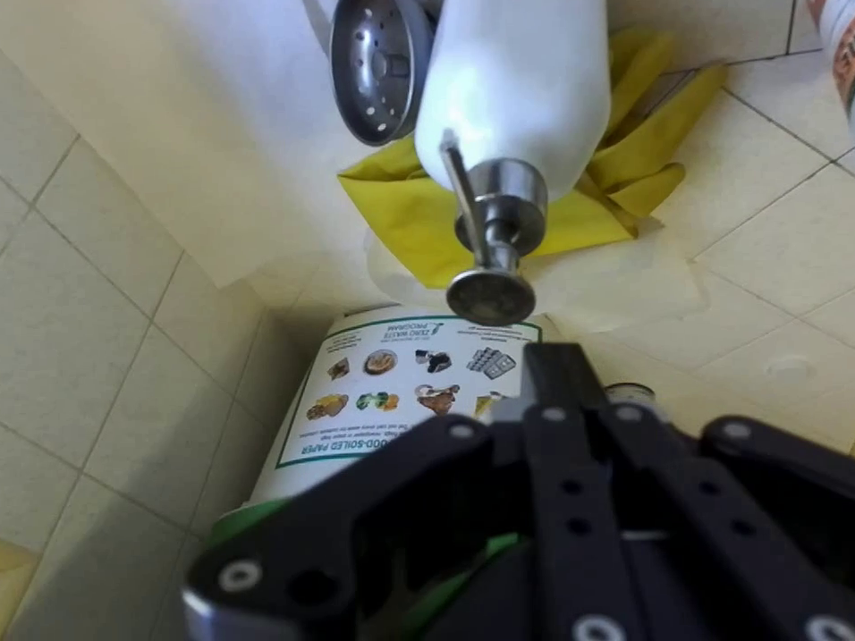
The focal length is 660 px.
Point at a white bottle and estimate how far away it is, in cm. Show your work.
Location: (516, 92)
Endpoints: (422, 99), (609, 99)
Size in the image = 609 - 422 = 187 px
Real size ≈ 6.9 cm
Distance from the camera = focal length × real size / size in the image = 660 × 6.9 / 187 = 24.4 cm
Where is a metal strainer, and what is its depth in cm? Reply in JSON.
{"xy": [380, 25], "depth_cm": 33.9}
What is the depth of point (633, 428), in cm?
12.3
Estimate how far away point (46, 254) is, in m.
0.373
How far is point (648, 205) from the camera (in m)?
0.384
